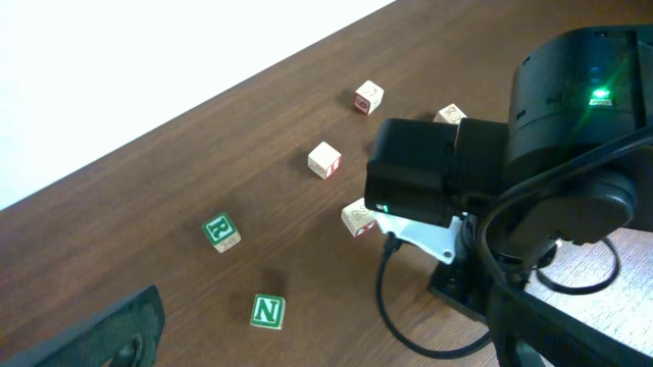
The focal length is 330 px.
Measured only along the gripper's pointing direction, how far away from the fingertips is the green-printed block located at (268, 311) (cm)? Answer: Close to 17 cm.
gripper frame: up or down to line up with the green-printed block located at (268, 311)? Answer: It's down.
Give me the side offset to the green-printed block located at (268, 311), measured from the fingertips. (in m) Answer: My estimate is 0.06 m left.
